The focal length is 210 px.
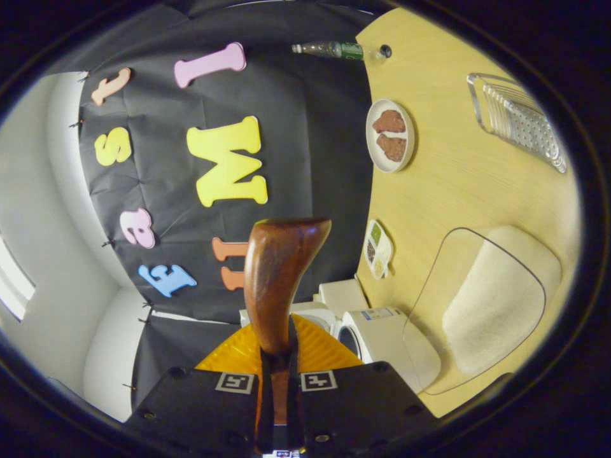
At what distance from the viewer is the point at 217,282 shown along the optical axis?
2.866 feet

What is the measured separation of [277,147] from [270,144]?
25mm

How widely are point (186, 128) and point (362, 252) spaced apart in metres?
0.886

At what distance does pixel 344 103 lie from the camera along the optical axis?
1.807 ft

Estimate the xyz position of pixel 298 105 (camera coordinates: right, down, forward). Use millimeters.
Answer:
(-5, -460, 556)

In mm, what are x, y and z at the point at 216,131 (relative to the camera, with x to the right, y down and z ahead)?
(-306, -401, 604)

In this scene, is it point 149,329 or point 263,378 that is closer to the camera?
point 263,378

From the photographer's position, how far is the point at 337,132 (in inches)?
24.05

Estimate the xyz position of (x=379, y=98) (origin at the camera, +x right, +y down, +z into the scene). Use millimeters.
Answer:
(235, -431, 454)

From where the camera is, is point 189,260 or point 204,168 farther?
point 189,260

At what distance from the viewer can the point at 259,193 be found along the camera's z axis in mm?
734

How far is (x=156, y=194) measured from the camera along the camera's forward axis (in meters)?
0.710

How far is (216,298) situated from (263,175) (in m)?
0.709

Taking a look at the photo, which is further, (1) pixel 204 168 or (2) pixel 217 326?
(2) pixel 217 326

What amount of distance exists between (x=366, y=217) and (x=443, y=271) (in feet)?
1.515

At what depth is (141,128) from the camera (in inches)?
21.38

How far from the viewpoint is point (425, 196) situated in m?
0.385

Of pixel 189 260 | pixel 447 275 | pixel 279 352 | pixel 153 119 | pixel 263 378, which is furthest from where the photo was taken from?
pixel 189 260

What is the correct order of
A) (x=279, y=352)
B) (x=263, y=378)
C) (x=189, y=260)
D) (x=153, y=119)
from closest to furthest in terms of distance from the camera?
(x=263, y=378) < (x=279, y=352) < (x=153, y=119) < (x=189, y=260)

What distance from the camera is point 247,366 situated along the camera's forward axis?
7.2 centimetres

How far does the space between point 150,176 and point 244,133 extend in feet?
1.550

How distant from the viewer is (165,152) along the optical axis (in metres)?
0.624

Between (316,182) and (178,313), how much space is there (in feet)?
3.568
